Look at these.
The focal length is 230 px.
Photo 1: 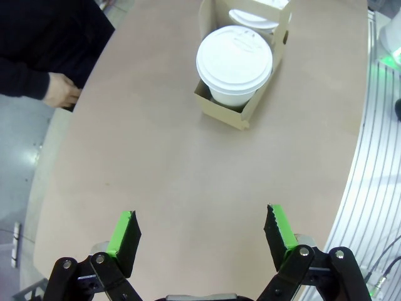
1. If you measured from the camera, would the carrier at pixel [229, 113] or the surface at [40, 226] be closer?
the carrier at pixel [229, 113]
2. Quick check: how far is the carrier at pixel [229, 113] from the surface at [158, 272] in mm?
318 millimeters
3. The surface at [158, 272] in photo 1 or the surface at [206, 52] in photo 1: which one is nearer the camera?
the surface at [206, 52] in photo 1
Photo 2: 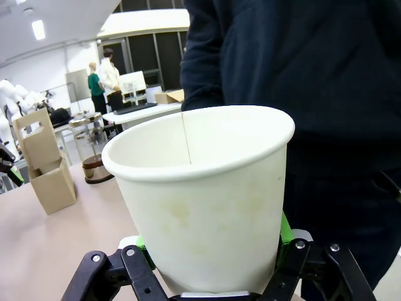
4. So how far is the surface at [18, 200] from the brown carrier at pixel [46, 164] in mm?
194 millimeters
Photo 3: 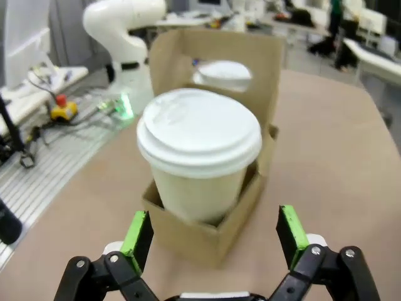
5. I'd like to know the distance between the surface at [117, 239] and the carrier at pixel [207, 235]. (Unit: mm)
140 millimeters
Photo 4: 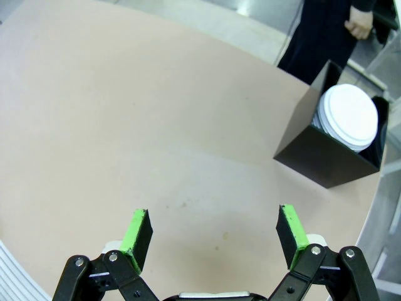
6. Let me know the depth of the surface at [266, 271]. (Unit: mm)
312 millimeters
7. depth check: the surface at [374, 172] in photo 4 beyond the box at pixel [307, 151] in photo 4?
no
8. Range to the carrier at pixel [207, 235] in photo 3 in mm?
192 millimeters
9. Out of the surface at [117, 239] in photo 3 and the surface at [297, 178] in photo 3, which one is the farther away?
the surface at [297, 178] in photo 3
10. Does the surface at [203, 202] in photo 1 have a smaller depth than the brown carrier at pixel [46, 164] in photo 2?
yes
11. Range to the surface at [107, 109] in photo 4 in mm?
385 millimeters
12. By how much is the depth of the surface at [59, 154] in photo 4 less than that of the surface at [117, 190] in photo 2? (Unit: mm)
129 millimeters
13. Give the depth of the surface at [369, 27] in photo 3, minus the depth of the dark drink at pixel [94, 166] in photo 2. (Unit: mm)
2658 millimeters
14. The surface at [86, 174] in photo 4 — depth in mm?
354 millimeters
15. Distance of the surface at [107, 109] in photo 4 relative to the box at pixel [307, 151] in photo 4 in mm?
336 millimeters
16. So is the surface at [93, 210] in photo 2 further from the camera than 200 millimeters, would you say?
yes
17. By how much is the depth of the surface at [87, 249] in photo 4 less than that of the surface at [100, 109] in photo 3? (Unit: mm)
380 millimeters
